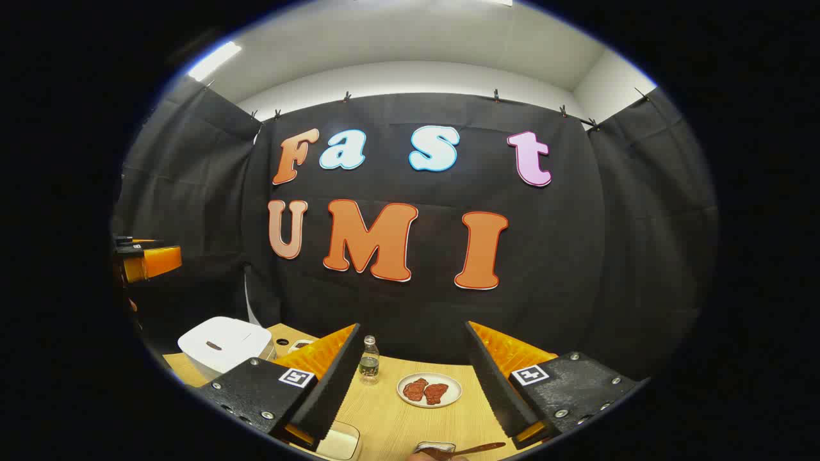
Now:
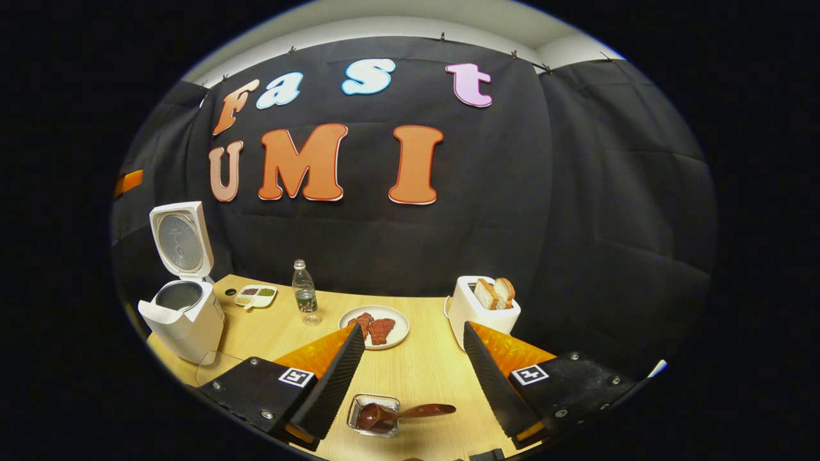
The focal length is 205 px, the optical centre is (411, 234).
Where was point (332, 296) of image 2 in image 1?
[390, 361]
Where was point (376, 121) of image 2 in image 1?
[445, 205]
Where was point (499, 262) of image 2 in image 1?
[548, 338]
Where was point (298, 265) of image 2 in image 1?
[369, 340]
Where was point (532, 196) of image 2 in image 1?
[583, 272]
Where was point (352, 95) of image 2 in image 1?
[420, 171]
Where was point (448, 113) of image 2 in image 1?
[511, 195]
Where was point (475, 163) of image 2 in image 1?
[536, 247]
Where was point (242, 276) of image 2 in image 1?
[294, 328]
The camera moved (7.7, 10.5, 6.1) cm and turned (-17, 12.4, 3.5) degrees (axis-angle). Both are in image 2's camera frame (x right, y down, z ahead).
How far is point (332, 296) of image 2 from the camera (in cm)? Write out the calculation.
Same point in image 1: (390, 361)
Lens distortion: too large to triangulate
Estimated depth ≈ 69.8 cm
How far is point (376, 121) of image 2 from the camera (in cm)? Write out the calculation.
Same point in image 1: (445, 205)
Lens distortion: too large to triangulate
Estimated depth ≈ 59.7 cm
